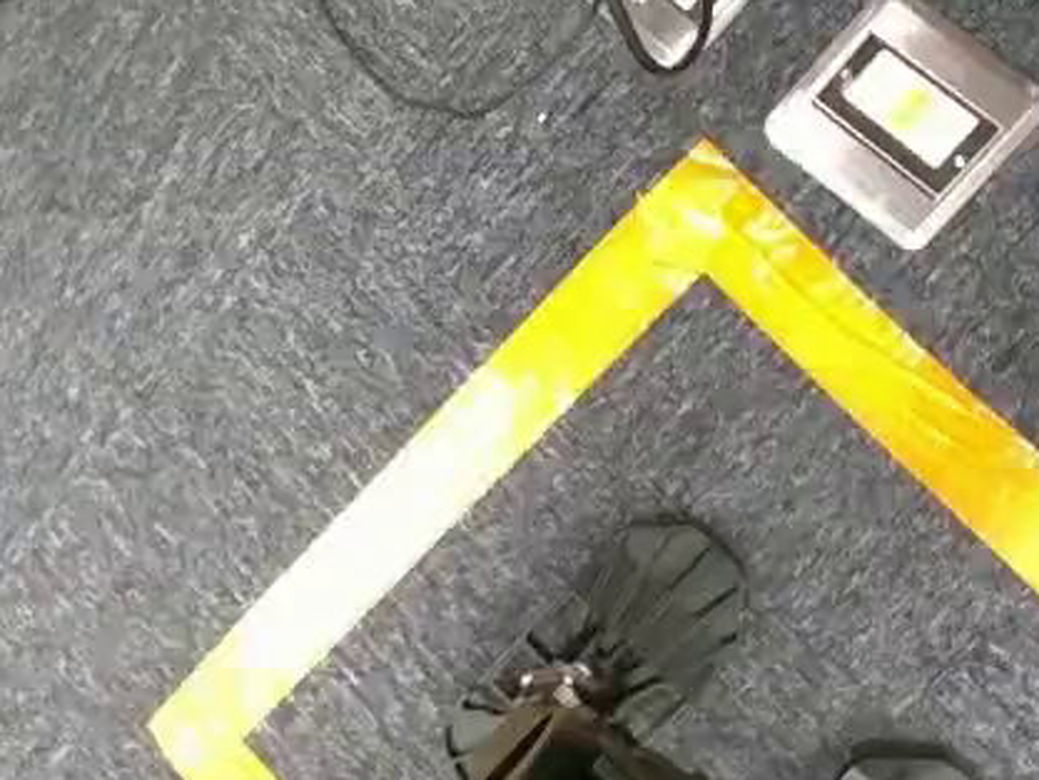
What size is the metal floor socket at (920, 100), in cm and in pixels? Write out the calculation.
Actual size ≈ 11.6 cm
Edges: (842, 200), (968, 39)
Size in pixels = √((968 − 842)² + (200 − 39)²) = 204 px
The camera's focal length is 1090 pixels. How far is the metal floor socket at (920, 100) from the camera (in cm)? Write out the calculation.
Depth = focal length × actual size / size in pixels = 1090 × 11.6 / 204 = 62.0 cm
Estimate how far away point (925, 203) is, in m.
0.626
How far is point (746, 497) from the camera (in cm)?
64.9
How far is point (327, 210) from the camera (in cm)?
75.0
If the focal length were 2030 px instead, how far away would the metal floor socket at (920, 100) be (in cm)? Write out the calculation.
Depth = focal length × actual size / size in pixels = 2030 × 11.6 / 204 = 115.4 cm
